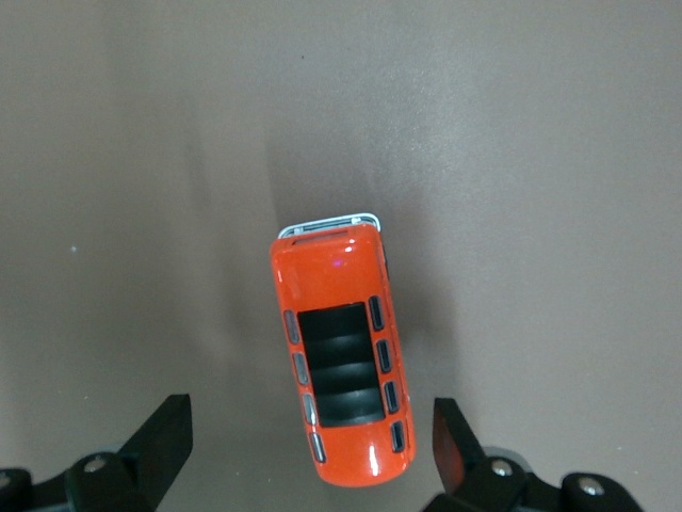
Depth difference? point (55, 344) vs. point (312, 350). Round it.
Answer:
approximately 7 cm
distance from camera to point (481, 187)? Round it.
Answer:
approximately 21 cm
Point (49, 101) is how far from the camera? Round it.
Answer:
approximately 21 cm
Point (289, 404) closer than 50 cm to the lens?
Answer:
yes
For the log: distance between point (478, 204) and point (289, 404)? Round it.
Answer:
approximately 15 cm
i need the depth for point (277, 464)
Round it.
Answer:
approximately 24 cm
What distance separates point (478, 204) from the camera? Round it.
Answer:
approximately 21 cm
